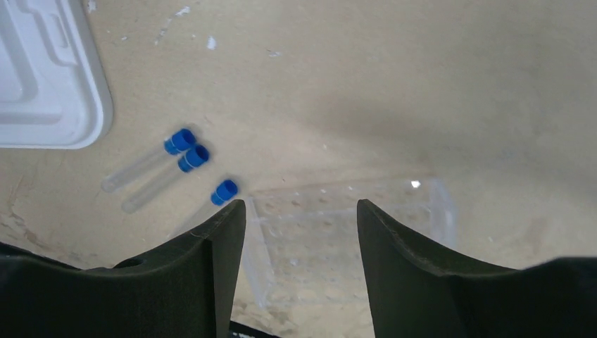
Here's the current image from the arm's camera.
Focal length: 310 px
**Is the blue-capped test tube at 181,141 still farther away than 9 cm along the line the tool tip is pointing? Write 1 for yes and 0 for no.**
0

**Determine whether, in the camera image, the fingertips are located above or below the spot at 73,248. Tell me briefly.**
The fingertips appear above the spot at 73,248 in the camera image.

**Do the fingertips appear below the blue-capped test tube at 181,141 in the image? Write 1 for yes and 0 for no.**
1.

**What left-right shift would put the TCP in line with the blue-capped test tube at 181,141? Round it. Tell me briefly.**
I'd say 8 cm to the left.

